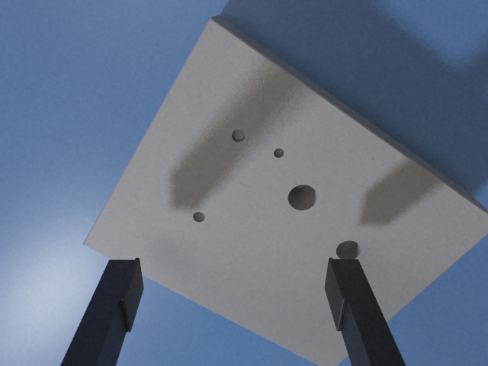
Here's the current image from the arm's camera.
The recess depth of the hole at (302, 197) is 0.022m.
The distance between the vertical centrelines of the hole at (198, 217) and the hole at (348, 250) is 0.069m.
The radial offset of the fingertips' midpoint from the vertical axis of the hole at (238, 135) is 0.050m.
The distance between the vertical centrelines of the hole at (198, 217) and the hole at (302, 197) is 0.046m.
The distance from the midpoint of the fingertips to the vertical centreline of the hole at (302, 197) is 0.036m.
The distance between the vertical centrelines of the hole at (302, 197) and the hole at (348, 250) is 0.035m.
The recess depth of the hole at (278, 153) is 0.005m.
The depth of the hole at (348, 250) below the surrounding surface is 0.008m.
